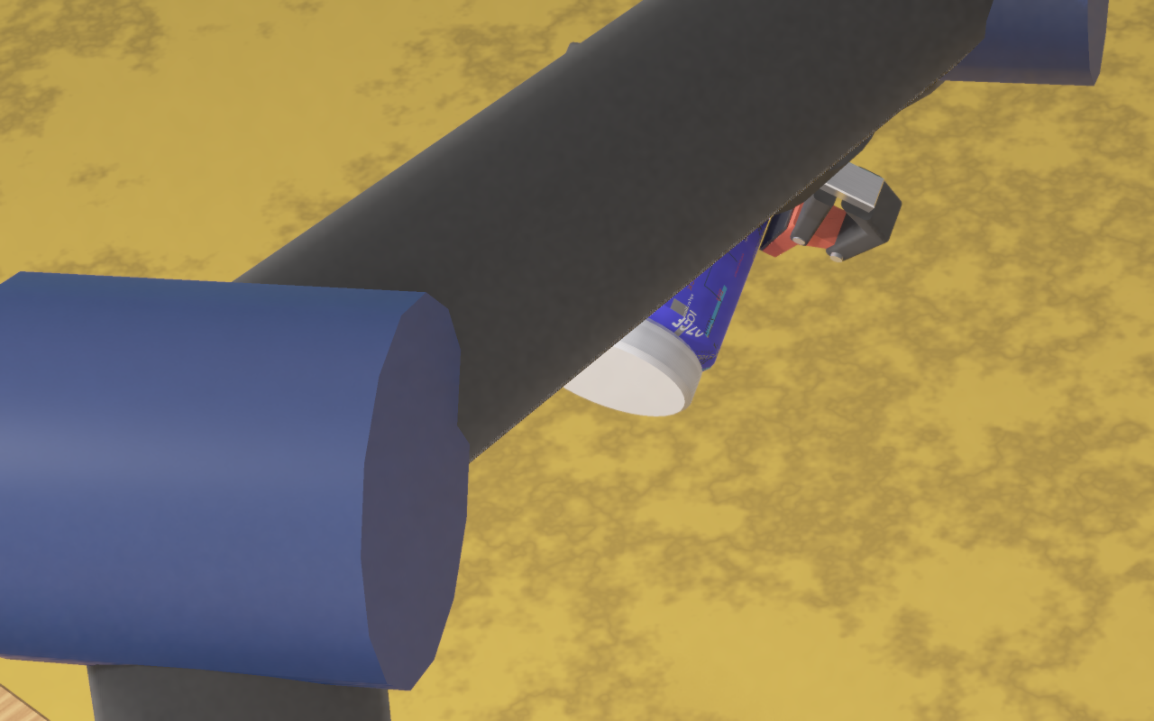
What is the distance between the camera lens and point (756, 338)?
8.505ft

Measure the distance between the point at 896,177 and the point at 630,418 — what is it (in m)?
0.339

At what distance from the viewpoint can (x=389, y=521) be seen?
2.373ft

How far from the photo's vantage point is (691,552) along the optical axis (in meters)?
2.423

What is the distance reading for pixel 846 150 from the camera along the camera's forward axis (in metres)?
0.924

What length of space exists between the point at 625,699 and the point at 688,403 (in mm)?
1120

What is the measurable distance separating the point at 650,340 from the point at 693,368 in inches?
0.92

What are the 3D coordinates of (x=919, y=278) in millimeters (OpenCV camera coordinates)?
(261, -63, 2626)

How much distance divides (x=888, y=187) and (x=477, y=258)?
1.419ft

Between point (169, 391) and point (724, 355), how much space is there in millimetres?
1874

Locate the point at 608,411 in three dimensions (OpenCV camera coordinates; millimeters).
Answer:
(23, 38, 2547)

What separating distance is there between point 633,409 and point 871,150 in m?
1.536

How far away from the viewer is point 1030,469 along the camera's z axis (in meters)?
2.452

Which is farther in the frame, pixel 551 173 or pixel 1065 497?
pixel 1065 497

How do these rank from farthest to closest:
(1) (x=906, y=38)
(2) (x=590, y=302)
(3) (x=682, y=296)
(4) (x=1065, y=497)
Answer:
(4) (x=1065, y=497), (3) (x=682, y=296), (1) (x=906, y=38), (2) (x=590, y=302)

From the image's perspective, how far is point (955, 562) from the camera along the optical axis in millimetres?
2388

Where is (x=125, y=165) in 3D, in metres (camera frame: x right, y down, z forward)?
(-0.373, -0.162, 2.845)

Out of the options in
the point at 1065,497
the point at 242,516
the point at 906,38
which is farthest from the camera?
the point at 1065,497

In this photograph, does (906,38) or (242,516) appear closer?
(242,516)

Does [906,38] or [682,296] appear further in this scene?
[682,296]

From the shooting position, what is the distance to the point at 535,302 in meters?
0.796

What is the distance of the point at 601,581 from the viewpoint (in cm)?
241.1

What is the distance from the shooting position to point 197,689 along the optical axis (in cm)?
74.2
